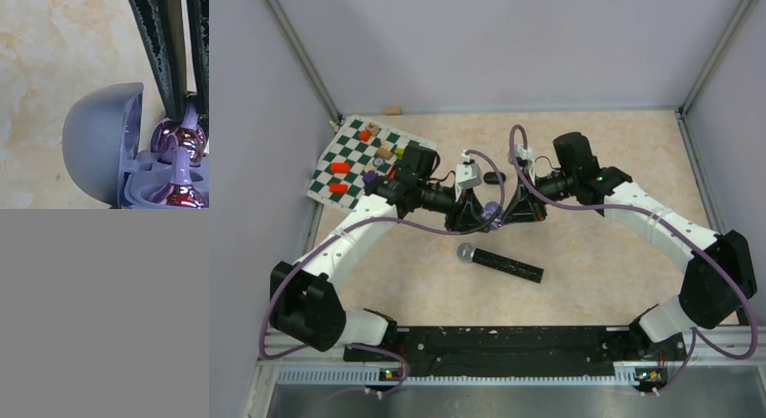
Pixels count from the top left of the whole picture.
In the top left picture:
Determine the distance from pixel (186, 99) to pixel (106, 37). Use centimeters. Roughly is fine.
27 cm.
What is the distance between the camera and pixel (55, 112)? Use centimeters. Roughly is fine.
37 cm.
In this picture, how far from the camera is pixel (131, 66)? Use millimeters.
392 mm.
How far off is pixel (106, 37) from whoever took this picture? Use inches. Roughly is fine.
16 in.
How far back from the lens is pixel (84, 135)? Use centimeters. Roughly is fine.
10 cm.
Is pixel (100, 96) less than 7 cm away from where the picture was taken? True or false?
False.
